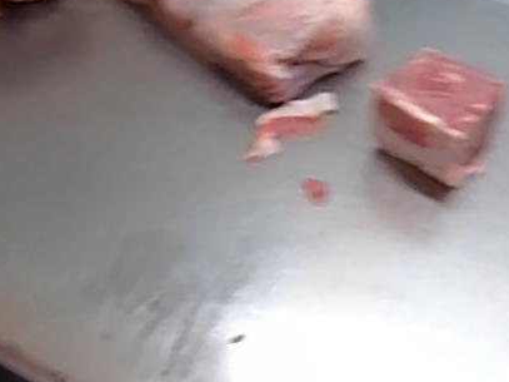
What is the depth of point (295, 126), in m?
0.750
